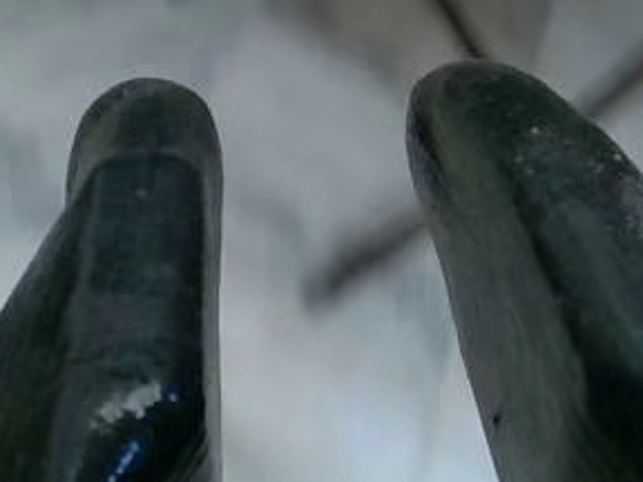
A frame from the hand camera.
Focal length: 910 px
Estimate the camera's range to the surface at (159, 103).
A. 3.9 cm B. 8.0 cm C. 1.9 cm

B

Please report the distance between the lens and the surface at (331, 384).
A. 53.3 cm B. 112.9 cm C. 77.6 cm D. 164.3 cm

C

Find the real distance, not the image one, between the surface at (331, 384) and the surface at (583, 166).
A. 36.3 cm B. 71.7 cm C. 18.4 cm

B

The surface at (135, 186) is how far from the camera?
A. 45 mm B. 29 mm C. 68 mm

C

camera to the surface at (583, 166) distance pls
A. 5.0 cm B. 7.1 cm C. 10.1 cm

B

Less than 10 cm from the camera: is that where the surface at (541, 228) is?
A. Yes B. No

A

